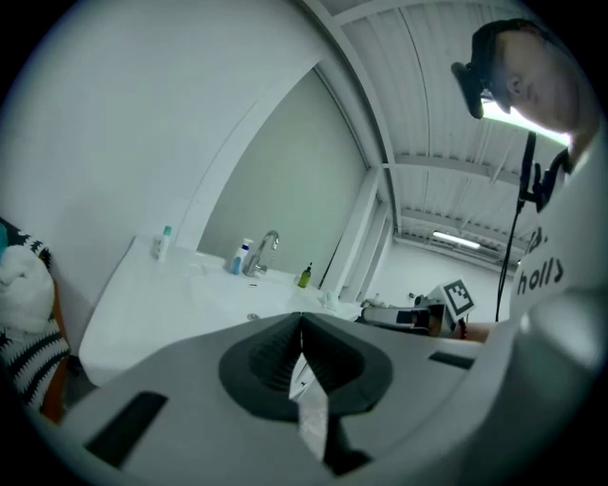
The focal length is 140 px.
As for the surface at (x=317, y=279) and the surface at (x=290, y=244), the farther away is the surface at (x=317, y=279).
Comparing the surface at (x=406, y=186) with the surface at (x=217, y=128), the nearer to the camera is the surface at (x=217, y=128).
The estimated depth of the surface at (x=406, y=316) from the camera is 0.172 metres.
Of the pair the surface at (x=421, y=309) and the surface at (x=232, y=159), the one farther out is the surface at (x=232, y=159).
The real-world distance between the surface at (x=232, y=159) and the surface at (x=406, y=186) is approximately 3.210 metres.
